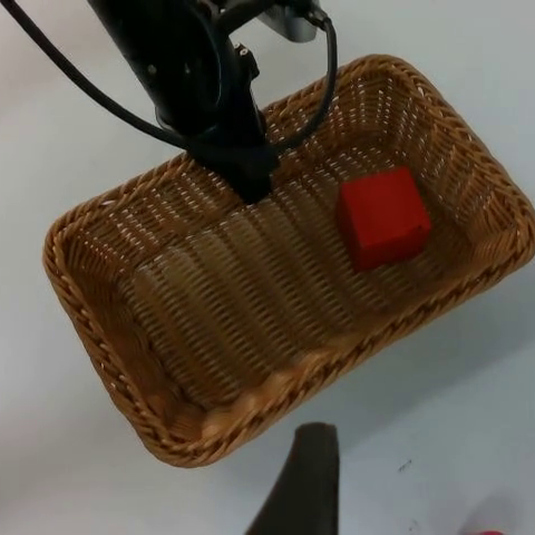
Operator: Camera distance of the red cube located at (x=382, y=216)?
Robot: ~46.2cm
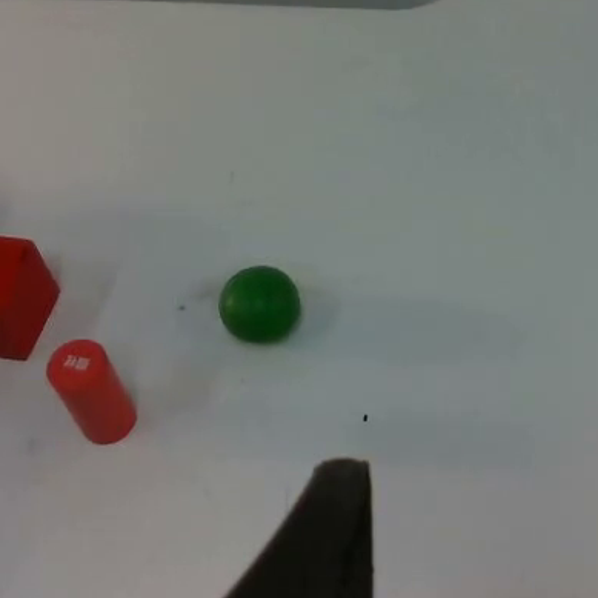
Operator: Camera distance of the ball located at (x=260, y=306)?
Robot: ~51.0cm
